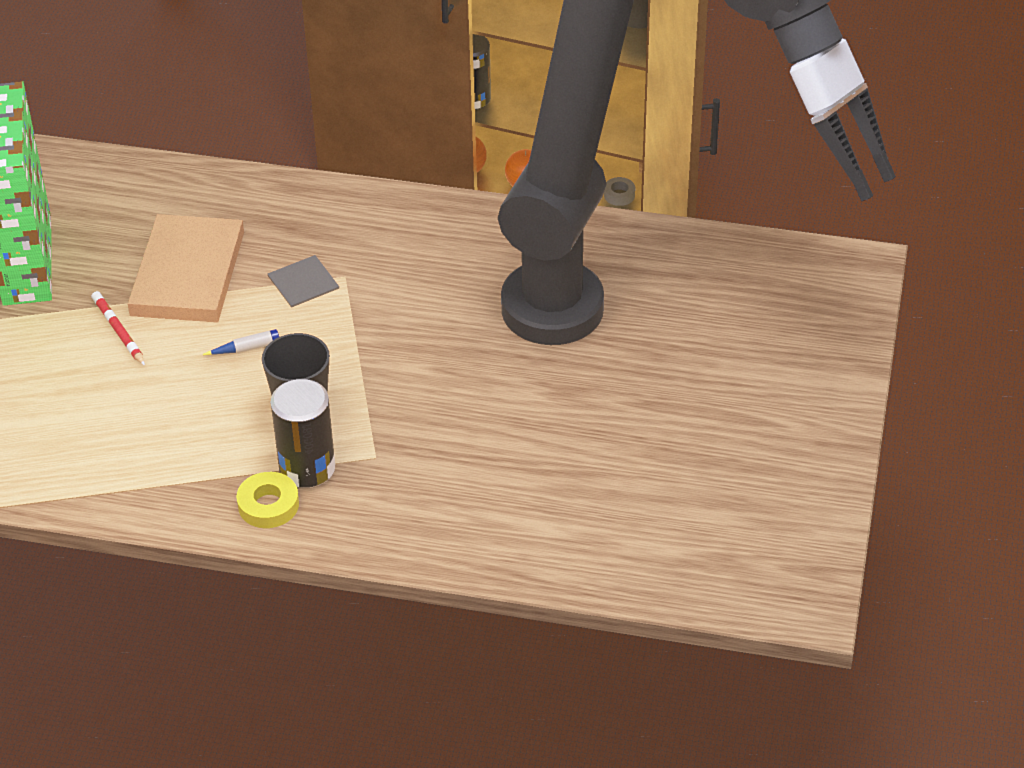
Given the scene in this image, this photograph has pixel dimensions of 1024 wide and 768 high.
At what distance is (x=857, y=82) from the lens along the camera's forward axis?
2.595m

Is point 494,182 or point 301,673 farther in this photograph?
point 494,182

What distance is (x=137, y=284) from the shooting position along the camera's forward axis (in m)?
2.955

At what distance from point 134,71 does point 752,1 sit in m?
2.176

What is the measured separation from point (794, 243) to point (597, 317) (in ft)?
0.986

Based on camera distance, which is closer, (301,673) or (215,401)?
(215,401)

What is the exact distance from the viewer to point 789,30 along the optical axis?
2545 mm

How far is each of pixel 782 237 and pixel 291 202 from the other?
644 millimetres

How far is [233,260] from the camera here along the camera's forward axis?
3000 millimetres

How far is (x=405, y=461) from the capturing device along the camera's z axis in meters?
2.774

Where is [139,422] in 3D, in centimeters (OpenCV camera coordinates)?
(-44.7, 4.6, 282.1)

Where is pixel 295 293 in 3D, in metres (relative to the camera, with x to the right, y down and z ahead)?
(-0.273, -0.114, 2.968)

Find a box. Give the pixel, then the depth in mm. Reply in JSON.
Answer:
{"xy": [186, 268], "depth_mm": 2974}

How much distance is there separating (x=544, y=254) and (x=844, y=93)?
435 mm

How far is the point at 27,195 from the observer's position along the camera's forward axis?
2845 millimetres

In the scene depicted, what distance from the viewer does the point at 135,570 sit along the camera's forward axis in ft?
11.883

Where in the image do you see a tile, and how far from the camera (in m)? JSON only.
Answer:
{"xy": [303, 281], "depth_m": 2.983}

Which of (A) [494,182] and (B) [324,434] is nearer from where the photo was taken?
(B) [324,434]

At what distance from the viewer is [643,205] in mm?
4033
